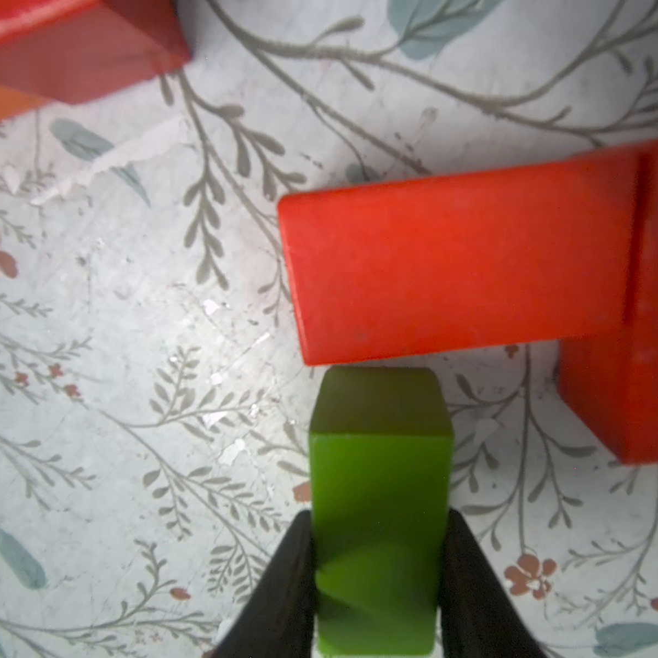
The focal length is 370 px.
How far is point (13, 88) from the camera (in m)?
0.067
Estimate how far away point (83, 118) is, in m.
0.082
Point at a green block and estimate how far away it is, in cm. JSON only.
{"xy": [381, 426], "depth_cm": 7.2}
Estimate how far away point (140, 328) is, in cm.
9.7
